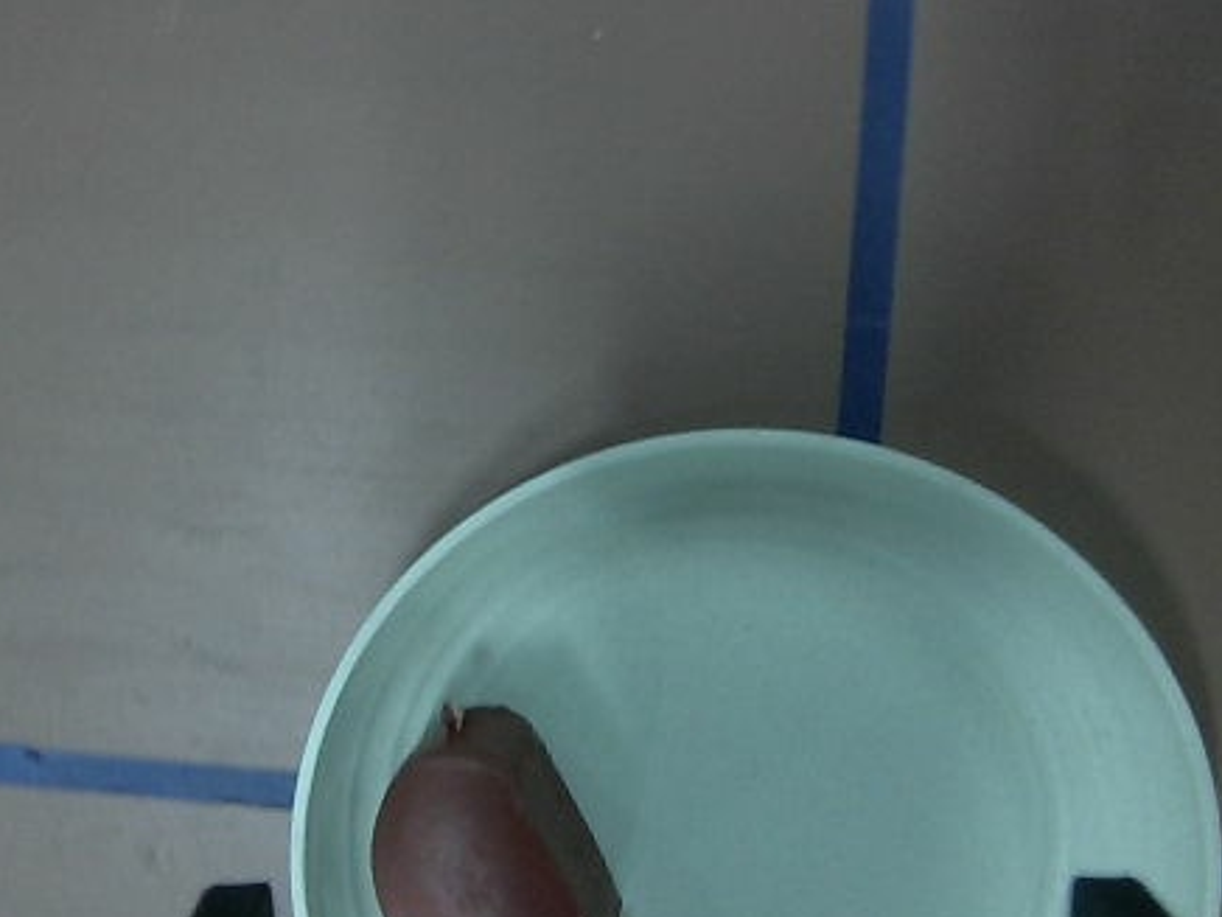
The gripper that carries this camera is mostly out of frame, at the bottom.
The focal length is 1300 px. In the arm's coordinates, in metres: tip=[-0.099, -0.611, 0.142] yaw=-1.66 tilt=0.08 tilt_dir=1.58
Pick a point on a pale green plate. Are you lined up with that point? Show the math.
Pale green plate: at (850, 713)
Going straight down, the gripper lands at: (666, 629)
Gap right in the picture: about 0.041 m
Gap up in the picture: about -0.019 m
Picture right, in the arm's axes = (cos(yaw), sin(yaw)) = (cos(-1.66), sin(-1.66)) = (-0.089, -0.996)
Picture up, in the arm's axes = (-sin(yaw), cos(yaw)) = (0.996, -0.089)
Move = gap right * picture right + gap up * picture up = 0.041 * (-0.089, -0.996) + (-0.019) * (0.996, -0.089) = (-0.023, -0.039) m
Target = tip + move = (-0.099, -0.611) + (-0.023, -0.039) = (-0.122, -0.650) m
Distance to move = sqrt((-0.023)^2 + (-0.039)^2) = 0.045 m
Lined up (within 0.02 m)? 0.045 >= 0.02, so no
